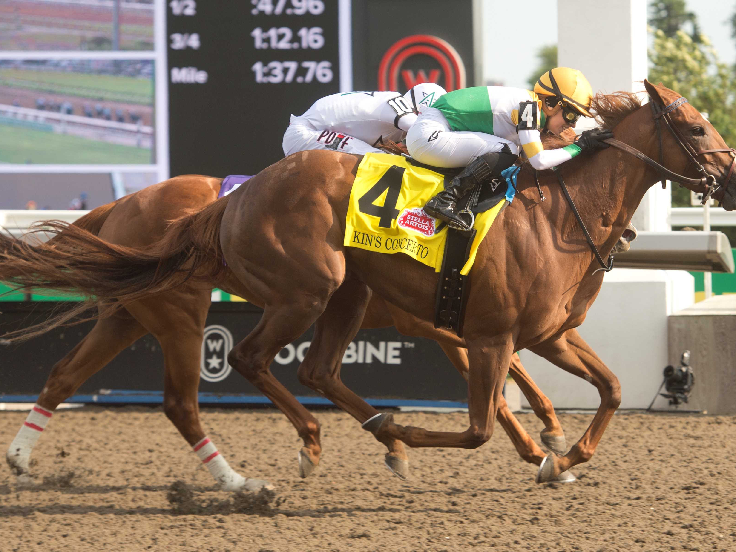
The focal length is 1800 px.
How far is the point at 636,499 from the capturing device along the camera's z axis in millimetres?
8239

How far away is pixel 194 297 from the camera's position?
29.3ft

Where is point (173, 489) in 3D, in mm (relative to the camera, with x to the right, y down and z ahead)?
(-895, 981, 8270)

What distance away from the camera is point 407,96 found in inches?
333

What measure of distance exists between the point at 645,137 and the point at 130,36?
7.46 m

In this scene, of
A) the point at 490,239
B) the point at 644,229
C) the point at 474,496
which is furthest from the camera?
the point at 644,229

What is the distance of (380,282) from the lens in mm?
7504

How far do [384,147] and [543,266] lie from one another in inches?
70.5

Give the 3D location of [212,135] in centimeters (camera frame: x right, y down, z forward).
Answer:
(-118, -107, 1368)

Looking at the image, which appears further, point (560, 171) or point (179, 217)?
point (179, 217)

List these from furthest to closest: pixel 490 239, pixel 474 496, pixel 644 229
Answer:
pixel 644 229 → pixel 474 496 → pixel 490 239

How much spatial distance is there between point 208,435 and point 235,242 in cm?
450

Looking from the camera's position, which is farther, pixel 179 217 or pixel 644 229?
pixel 644 229

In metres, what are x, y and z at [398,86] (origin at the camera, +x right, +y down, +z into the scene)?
(0.22, -1.40, 13.34)

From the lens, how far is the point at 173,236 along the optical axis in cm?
819

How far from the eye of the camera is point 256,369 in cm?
777

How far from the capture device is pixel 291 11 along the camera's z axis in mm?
13537

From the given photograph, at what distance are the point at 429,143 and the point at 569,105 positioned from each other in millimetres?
633

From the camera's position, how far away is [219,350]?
1372 centimetres

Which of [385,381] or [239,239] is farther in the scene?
[385,381]

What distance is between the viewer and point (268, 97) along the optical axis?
13.6m

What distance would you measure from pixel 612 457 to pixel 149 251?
3308 mm

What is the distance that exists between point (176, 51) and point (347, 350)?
8.66 feet
